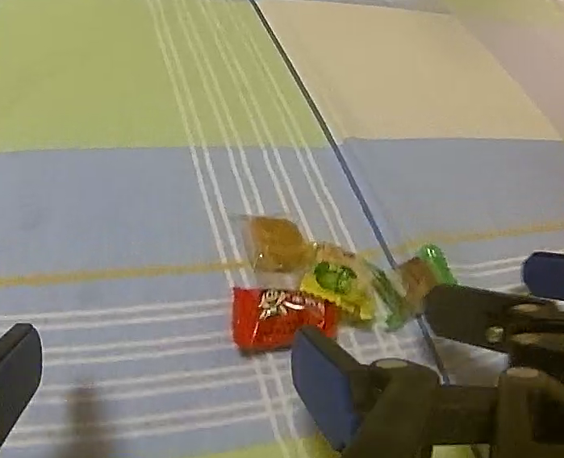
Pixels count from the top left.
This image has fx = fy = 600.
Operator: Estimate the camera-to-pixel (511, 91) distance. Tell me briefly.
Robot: Looking through the camera, pixel (511, 91) is about 39.1 cm away.
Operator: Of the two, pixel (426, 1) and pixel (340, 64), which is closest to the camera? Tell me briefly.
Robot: Of the two, pixel (426, 1) and pixel (340, 64), the one nearest the camera is pixel (340, 64).
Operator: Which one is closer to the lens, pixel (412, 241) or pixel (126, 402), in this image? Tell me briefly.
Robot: Of pixel (412, 241) and pixel (126, 402), nearest the camera position is pixel (126, 402).
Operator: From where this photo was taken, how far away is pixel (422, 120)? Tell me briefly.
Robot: From the viewpoint of this photo, pixel (422, 120) is 34.0 cm away.
